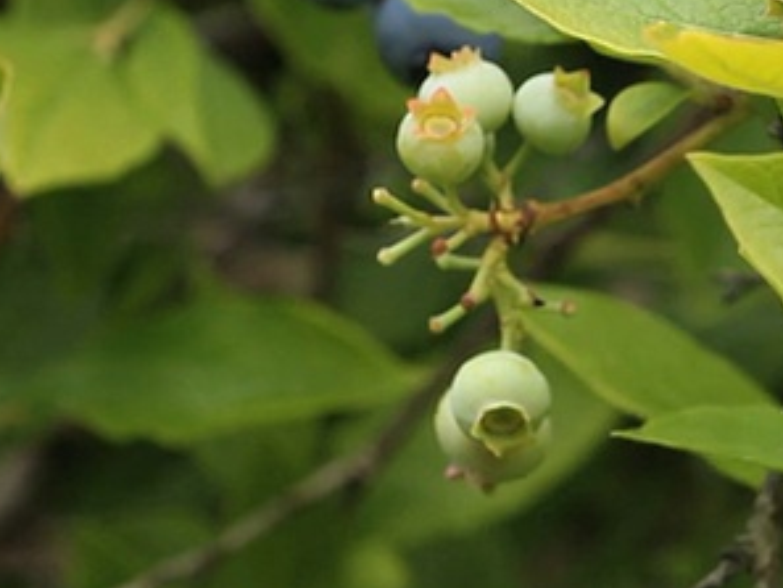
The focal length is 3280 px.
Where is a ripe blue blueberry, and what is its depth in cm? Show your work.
Position in the image: (423, 38)
Endpoints: (375, 32), (502, 48)
Size in pixels = sqrt((502 - 375)^2 + (48 - 32)^2) = 128 px
Real size ≈ 1.4 cm
Depth = focal length * real size / size in pixels = 3280 * 1.4 / 128 = 35.9 cm
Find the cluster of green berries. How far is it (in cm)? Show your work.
Position in the image: (483, 112)
Endpoints: (399, 130), (599, 96)
Size in pixels = sqrt((599 - 399)^2 + (130 - 96)^2) = 203 px
Real size ≈ 1.9 cm
Depth = focal length * real size / size in pixels = 3280 * 1.9 / 203 = 30.7 cm
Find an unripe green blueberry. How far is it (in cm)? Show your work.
Position in the image: (481, 454)
Endpoints: (433, 433), (541, 462)
Size in pixels = sqrt((541 - 433)^2 + (462 - 433)^2) = 112 px
Real size ≈ 1.0 cm
Depth = focal length * real size / size in pixels = 3280 * 1.0 / 112 = 29.3 cm
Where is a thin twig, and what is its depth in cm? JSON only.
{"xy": [257, 520], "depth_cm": 44.2}
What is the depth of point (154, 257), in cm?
48.3
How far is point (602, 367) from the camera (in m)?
0.342
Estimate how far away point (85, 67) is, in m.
0.424
